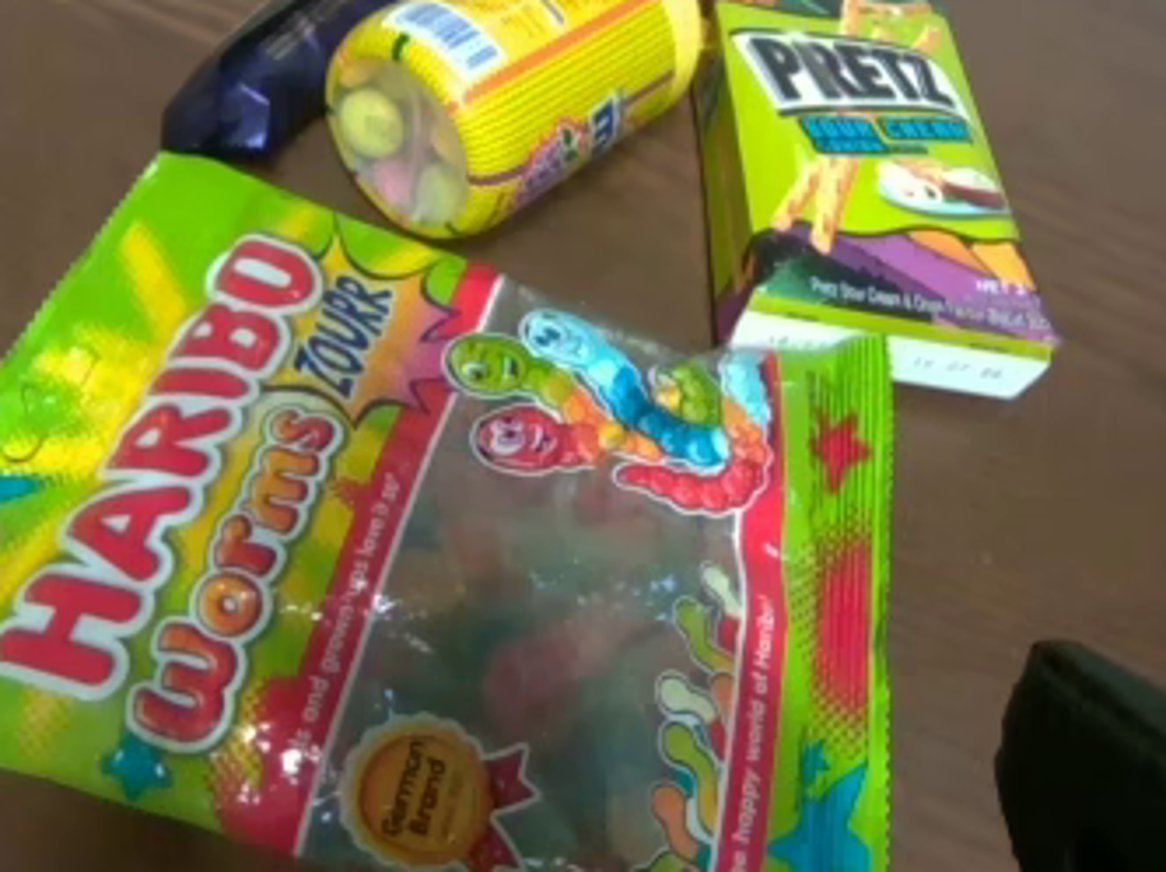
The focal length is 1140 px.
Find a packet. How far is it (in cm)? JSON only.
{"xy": [390, 565], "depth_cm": 20.8}
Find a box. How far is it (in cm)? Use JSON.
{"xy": [859, 197], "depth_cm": 28.5}
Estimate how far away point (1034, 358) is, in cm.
27.2
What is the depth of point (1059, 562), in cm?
26.5
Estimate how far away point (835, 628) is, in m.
0.218
